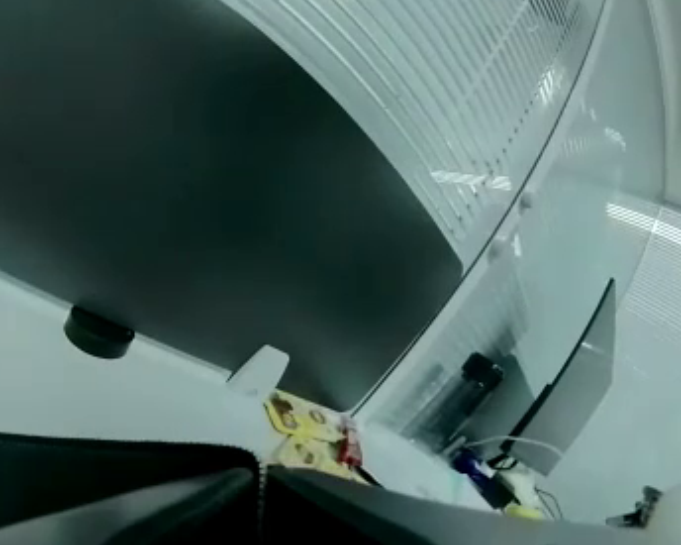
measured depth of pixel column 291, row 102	20 cm
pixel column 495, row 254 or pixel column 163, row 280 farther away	pixel column 495, row 254
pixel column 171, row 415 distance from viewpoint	17 cm
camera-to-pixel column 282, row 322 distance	26 cm
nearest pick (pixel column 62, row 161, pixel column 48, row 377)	pixel column 48, row 377
